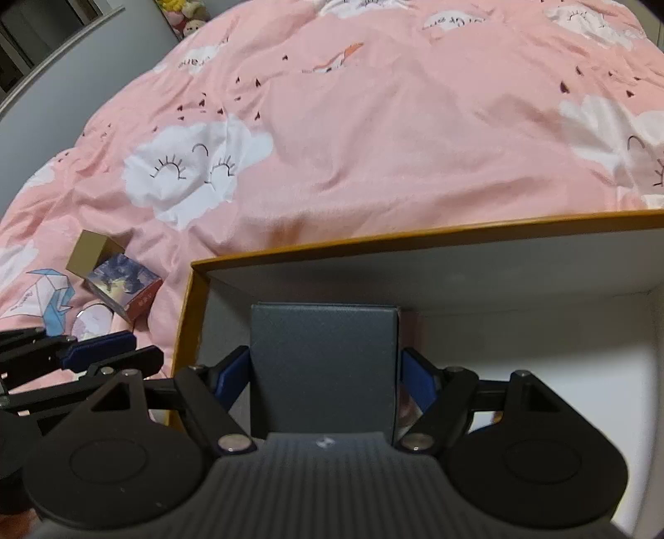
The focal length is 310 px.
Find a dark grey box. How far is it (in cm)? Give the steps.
Pixel: (326, 363)
Edge pixels: (253, 370), (397, 374)
Apparent span = √((397 − 253)² + (374 − 370)²) = 144 px
True span ≈ 5.7 cm
Distance = focal length × true span / apparent span = 310 × 5.7 / 144 = 12.3 cm
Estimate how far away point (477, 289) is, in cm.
16.2
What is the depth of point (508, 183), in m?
0.180
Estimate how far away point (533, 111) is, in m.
0.199
